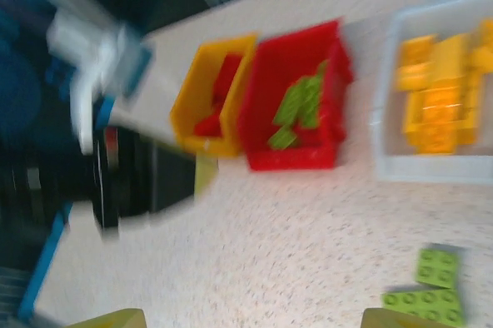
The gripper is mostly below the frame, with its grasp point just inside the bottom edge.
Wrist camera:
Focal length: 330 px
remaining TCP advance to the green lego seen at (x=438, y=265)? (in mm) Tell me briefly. Around 173mm forward.
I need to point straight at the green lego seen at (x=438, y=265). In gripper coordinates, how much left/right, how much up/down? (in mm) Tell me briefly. Shift 173mm to the right and 111mm down.
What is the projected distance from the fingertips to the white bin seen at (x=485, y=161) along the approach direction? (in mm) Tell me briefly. Around 204mm forward.
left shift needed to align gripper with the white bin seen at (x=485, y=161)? no
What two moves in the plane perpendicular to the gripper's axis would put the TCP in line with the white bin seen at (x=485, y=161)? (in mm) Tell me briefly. The gripper should go 208mm to the right and 21mm down.
